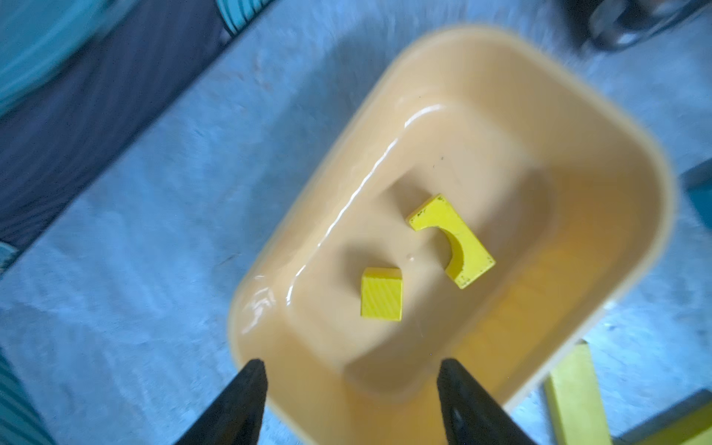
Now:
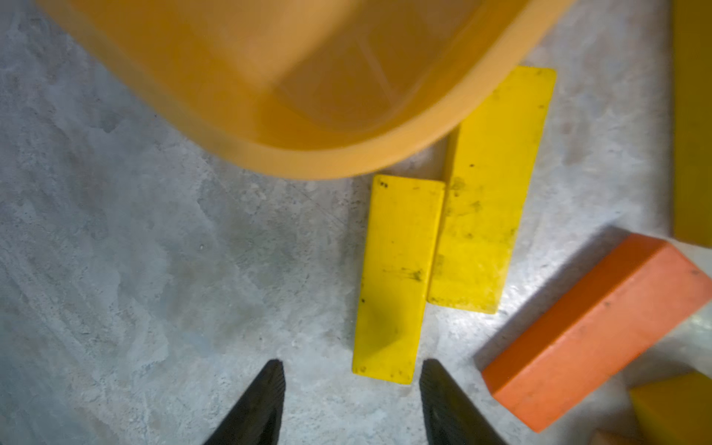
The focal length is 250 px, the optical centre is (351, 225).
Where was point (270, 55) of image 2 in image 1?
[343, 354]
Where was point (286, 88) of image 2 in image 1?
[351, 369]
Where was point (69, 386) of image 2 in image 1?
out of view
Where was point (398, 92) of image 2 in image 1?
[409, 375]
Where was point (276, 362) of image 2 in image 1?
on the gripper
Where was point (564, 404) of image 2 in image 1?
out of view
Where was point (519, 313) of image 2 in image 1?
out of view
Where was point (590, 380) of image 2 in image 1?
out of view
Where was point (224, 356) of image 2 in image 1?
out of view
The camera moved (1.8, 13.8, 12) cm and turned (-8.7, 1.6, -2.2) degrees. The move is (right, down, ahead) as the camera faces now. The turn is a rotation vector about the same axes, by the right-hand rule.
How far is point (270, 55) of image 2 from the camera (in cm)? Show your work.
In image 1: (343, 354)
Lens distortion: small, but non-square pixels can throw off triangulation
Depth ≈ 10.8 cm
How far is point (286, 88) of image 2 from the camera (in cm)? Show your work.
In image 1: (351, 369)
Lens distortion: small, but non-square pixels can throw off triangulation
Depth ≈ 11.0 cm
